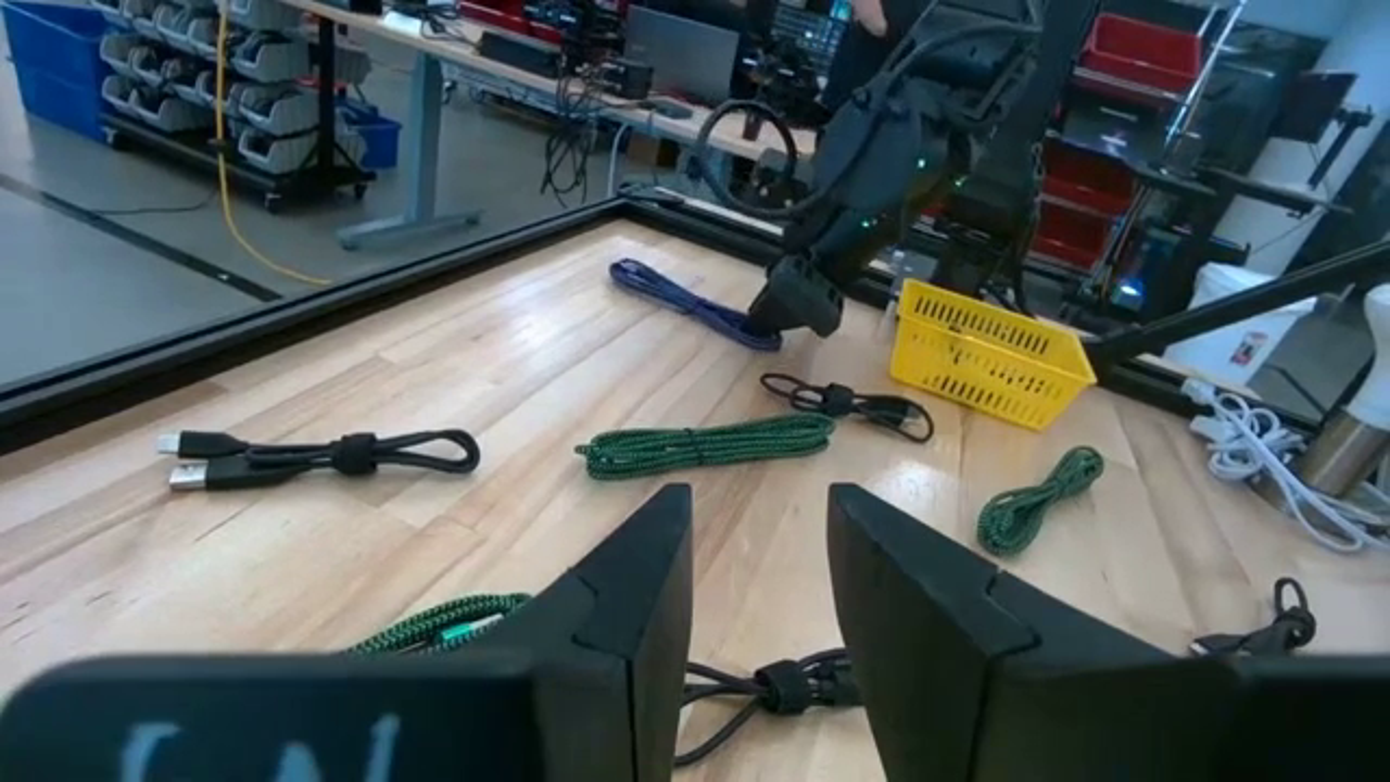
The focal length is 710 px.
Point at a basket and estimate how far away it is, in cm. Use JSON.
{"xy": [987, 357], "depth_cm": 53.2}
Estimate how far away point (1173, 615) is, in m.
0.38
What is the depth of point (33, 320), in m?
1.80
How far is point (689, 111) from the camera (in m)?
2.04
